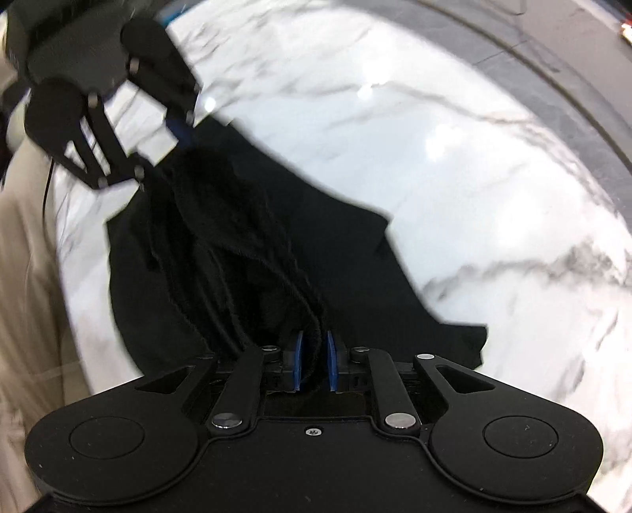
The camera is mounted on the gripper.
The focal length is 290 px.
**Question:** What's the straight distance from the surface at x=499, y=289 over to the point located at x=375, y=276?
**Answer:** About 8.9 cm.

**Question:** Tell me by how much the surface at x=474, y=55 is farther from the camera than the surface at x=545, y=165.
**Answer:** About 54.6 cm.

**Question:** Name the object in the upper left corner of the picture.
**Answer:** A black robotic gripper

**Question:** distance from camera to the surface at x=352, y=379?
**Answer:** About 9.0 cm.

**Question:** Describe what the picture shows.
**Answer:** Two black grippers are at a piece of black fabric on a white marble-patterned table, with someone in beige clothing partly visible at the left edge.

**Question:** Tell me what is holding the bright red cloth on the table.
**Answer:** The cloth on the table is black, not red, and black grippers appear to be holding it.

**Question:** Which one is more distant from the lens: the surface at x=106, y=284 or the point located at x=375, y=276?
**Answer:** The surface at x=106, y=284.

